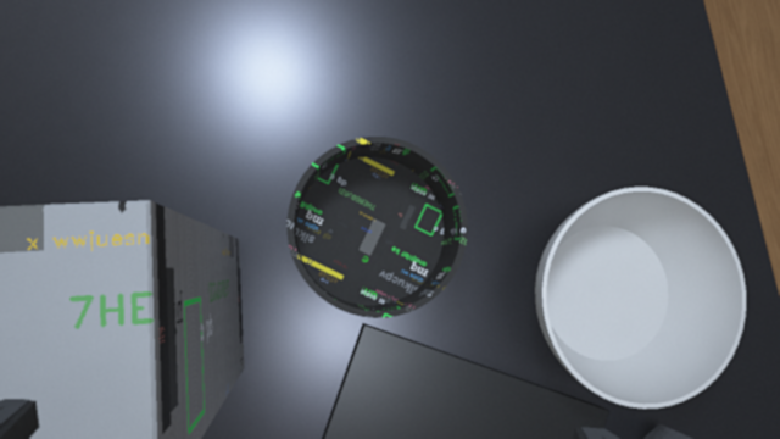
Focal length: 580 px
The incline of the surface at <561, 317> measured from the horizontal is 0 deg.
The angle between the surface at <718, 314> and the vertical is 16 deg.
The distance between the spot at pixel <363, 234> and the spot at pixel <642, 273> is 6 inches.
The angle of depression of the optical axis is 81 deg.
